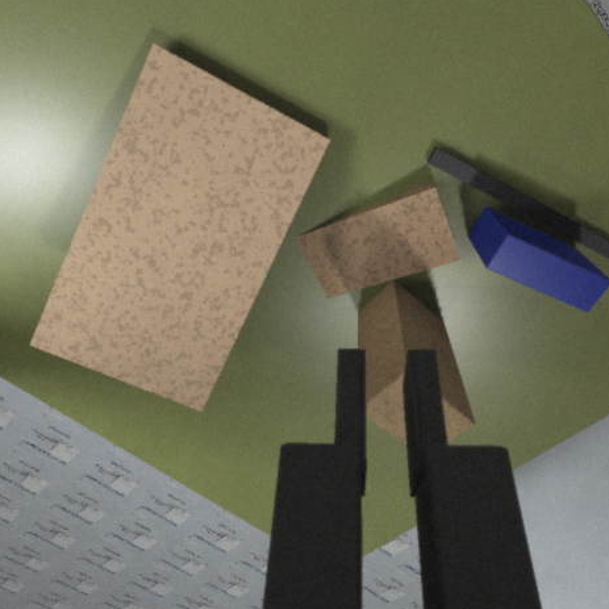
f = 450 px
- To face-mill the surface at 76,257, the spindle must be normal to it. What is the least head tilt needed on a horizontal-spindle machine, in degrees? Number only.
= 71
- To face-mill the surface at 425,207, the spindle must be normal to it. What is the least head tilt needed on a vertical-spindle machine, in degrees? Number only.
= 10
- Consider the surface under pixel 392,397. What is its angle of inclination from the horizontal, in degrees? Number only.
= 0
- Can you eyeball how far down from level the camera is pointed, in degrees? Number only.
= 60
